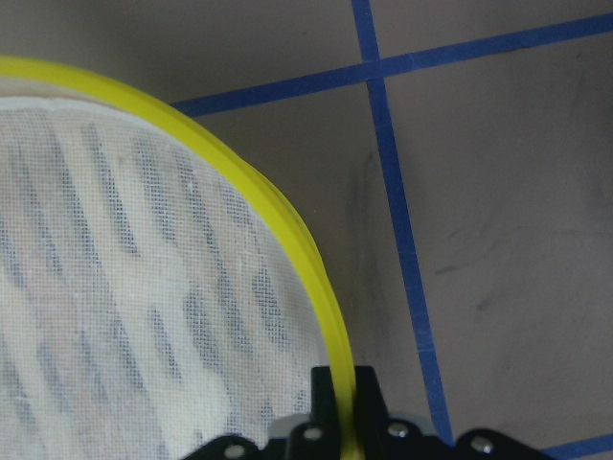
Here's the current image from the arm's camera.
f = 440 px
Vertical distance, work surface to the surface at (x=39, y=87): 8.7 cm
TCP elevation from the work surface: 9.5 cm
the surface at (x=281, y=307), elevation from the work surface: 7.7 cm
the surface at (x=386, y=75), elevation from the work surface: 0.0 cm
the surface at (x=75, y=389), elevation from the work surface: 6.9 cm
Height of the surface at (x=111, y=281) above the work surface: 7.2 cm
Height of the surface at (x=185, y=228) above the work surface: 7.0 cm
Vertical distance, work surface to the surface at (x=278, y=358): 7.8 cm
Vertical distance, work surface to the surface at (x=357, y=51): 0.0 cm
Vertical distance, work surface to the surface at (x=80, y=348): 7.0 cm
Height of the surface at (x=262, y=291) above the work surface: 7.5 cm
